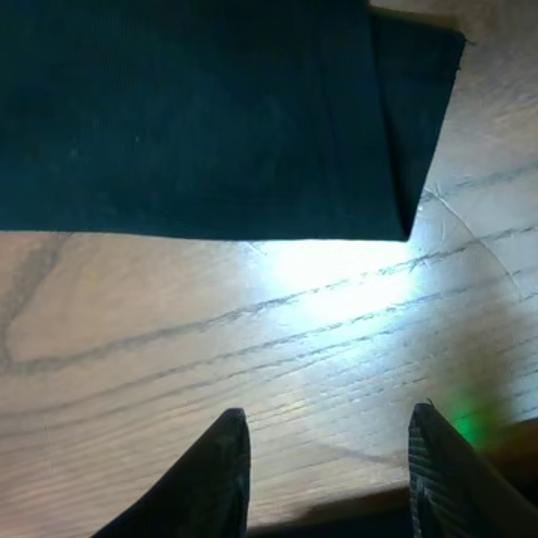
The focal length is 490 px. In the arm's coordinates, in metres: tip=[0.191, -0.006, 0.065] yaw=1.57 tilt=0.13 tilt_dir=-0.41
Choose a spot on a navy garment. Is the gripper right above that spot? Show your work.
Navy garment: at (178, 118)
Spot straight below the gripper: (339, 244)
Offset right in the picture: about -0.048 m
Offset up in the picture: about 0.042 m
Picture right, in the arm's axes = (cos(yaw), sin(yaw)) = (cos(1.57), sin(1.57)) = (0.001, 1.000)
Picture up, in the arm's axes = (-sin(yaw), cos(yaw)) = (-1.000, 0.001)
Move = offset right * picture right + offset up * picture up = -0.048 * (0.001, 1.000) + 0.042 * (-1.000, 0.001) = (-0.042, -0.048) m
Goal = tip + move = (0.191, -0.006) + (-0.042, -0.048) = (0.149, -0.054) m
Length of the move = sqrt((-0.042)^2 + (-0.048)^2) = 0.064 m
Lined up (within 0.02 m)? 0.064 >= 0.02, so no
